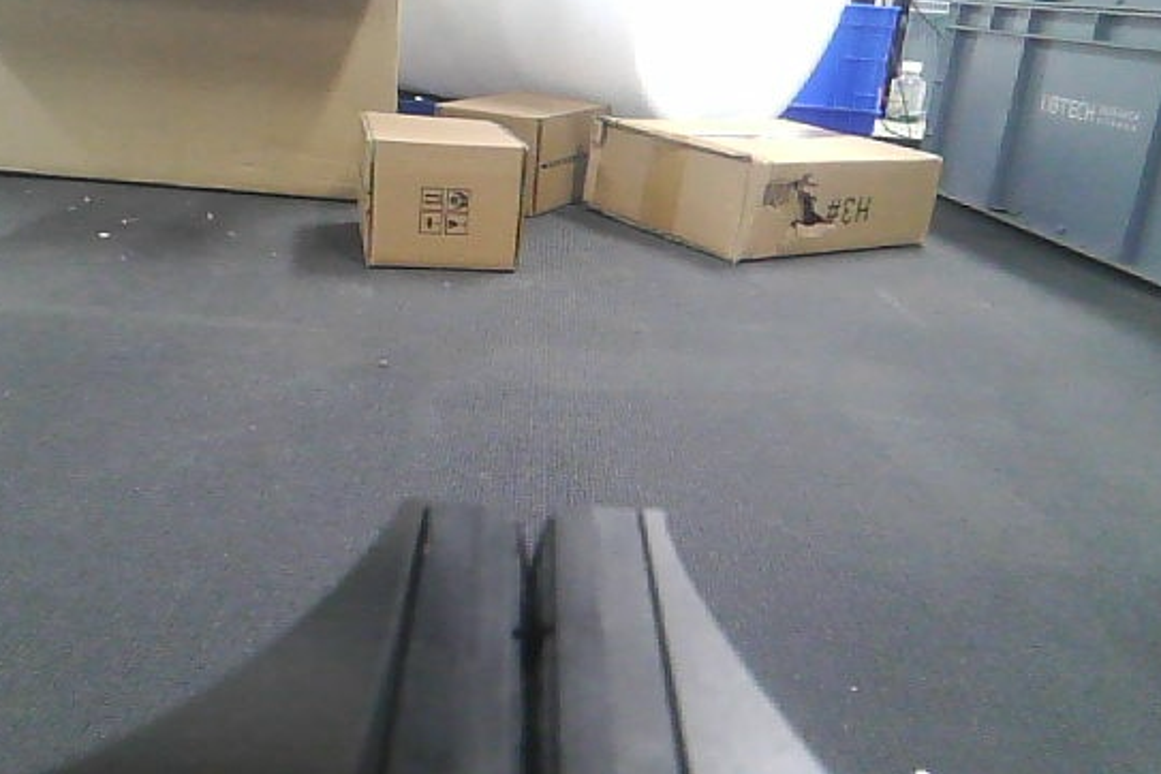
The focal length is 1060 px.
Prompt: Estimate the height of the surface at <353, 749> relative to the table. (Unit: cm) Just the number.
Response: 16.5

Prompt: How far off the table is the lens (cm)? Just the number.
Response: 21.7

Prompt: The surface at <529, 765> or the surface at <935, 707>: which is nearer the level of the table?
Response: surface at <935, 707>

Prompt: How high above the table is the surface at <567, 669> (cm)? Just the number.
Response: 16.2

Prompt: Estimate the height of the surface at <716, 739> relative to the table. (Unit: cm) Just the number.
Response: 16.3

